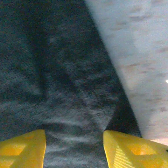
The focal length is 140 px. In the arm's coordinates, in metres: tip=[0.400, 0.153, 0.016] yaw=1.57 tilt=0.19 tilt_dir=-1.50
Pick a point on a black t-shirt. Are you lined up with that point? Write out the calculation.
Black t-shirt: pixel (13, 70)
Spot straight below the gripper: (75, 135)
Offset right in the picture ≈ -0.035 m
Offset up in the picture ≈ 0.046 m
Picture right, in the arm's axes = (cos(yaw), sin(yaw)) = (cos(1.57), sin(1.57)) = (0.001, 1.000)
Picture up, in the arm's axes = (-sin(yaw), cos(yaw)) = (-1.000, 0.001)
Move = offset right × picture right + offset up × picture up = -0.035 × (0.001, 1.000) + 0.046 × (-1.000, 0.001) = (-0.046, -0.035) m
Target = tip + move = (0.400, 0.153) + (-0.046, -0.035) = (0.354, 0.118) m
Distance to move = √((-0.046)² + (-0.035)²) = 0.058 m
Lined up (within 0.02 m)? 0.058 ≥ 0.02, so no
